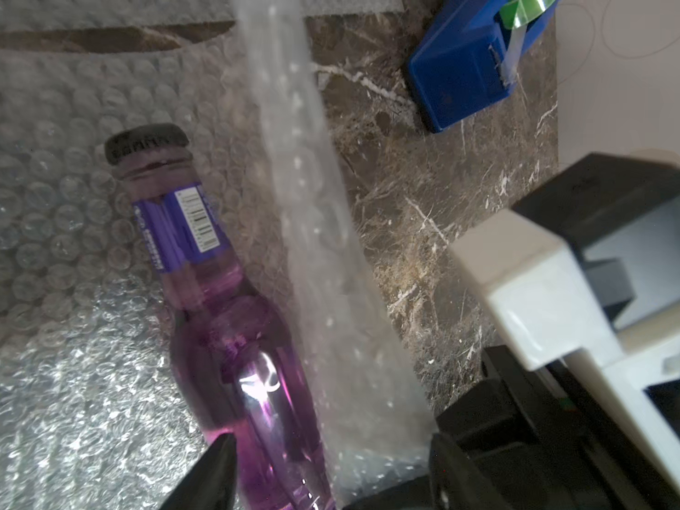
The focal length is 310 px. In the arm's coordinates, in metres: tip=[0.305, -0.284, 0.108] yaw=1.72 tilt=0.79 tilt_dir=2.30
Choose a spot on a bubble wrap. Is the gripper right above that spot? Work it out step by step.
Bubble wrap: pixel (31, 20)
Spot straight below the gripper: (266, 400)
Gap right in the picture ~ -0.066 m
Gap up in the picture ~ 0.137 m
Picture right, in the arm's axes = (cos(yaw), sin(yaw)) = (cos(1.72), sin(1.72)) = (-0.149, 0.989)
Picture up, in the arm's axes = (-sin(yaw), cos(yaw)) = (-0.989, -0.149)
Move = gap right * picture right + gap up * picture up = -0.066 * (-0.149, 0.989) + 0.137 * (-0.989, -0.149) = (-0.126, -0.086) m
Goal = tip + move = (0.305, -0.284) + (-0.126, -0.086) = (0.179, -0.370) m
Distance to move = sqrt((-0.126)**2 + (-0.086)**2) = 0.153 m
Lined up (within 0.02 m)? 0.153 >= 0.02, so no
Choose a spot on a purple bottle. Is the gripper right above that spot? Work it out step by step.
Purple bottle: pixel (236, 369)
Spot straight below the gripper: (266, 400)
Gap right in the picture ~ -0.011 m
Gap up in the picture ~ 0.014 m
Picture right, in the arm's axes = (cos(yaw), sin(yaw)) = (cos(1.72), sin(1.72)) = (-0.149, 0.989)
Picture up, in the arm's axes = (-sin(yaw), cos(yaw)) = (-0.989, -0.149)
Move = gap right * picture right + gap up * picture up = -0.011 * (-0.149, 0.989) + 0.014 * (-0.989, -0.149) = (-0.012, -0.013) m
Goal = tip + move = (0.305, -0.284) + (-0.012, -0.013) = (0.293, -0.297) m
Distance to move = sqrt((-0.012)**2 + (-0.013)**2) = 0.018 m
Lined up (within 0.02 m)? 0.018 < 0.02, so yes
